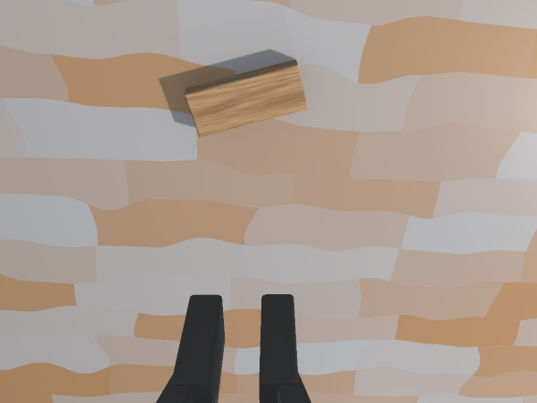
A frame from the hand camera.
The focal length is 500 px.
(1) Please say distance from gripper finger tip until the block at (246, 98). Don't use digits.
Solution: Seventeen centimetres.
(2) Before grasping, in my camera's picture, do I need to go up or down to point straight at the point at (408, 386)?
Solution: Down.
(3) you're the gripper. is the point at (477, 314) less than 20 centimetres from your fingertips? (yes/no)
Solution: No.
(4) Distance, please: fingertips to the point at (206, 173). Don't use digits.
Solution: Nineteen centimetres.
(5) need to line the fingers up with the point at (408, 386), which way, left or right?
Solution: Right.
